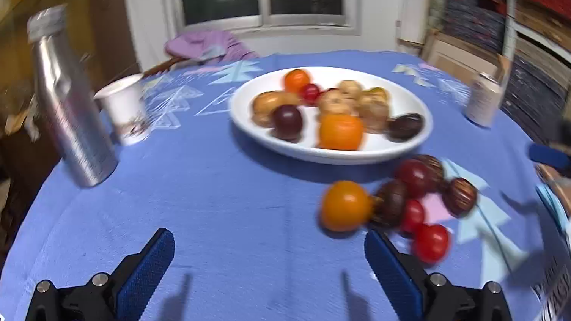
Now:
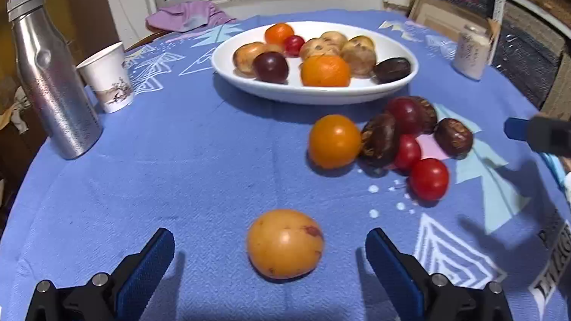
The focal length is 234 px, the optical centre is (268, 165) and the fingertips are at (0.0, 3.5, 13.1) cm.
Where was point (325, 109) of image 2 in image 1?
[338, 168]
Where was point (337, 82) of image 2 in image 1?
[351, 144]
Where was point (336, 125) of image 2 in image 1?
[348, 192]
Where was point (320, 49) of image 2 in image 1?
[337, 103]
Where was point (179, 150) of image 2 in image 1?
[194, 198]
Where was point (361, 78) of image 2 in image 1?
[374, 133]
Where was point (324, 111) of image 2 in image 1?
[337, 171]
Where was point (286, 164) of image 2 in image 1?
[297, 225]
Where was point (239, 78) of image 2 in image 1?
[256, 130]
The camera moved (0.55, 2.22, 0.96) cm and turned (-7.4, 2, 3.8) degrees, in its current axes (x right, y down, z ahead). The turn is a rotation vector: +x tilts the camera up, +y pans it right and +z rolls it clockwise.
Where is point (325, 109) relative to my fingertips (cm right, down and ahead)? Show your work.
In image 1: (338, 168)
Lens distortion: too large to triangulate
Depth ~ 21.8 cm
Right of the camera ~ 5.5 cm
Down from the camera ~ -5.5 cm
From the fingertips = (right, down, depth) - fingertips = (5.5, -5.5, 21.8) - (0.0, 3.5, 13.1) = (5.5, -9.0, 8.7) cm
Is that point where the fingertips would close? no
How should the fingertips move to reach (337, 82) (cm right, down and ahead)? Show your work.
In image 1: (351, 144)
Lens distortion: too large to triangulate
Depth ~ 18.6 cm
Right of the camera ~ 5.9 cm
Down from the camera ~ -7.2 cm
From the fingertips = (right, down, depth) - fingertips = (5.9, -7.2, 18.6) - (0.0, 3.5, 13.1) = (5.9, -10.7, 5.5) cm
Is that point where the fingertips would close? no
